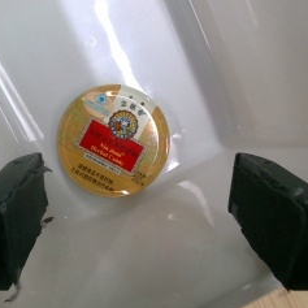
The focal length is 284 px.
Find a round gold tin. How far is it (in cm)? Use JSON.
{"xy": [113, 139], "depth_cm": 17.4}
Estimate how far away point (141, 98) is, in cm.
17.5
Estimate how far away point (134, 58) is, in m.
0.195
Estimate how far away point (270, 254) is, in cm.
7.9
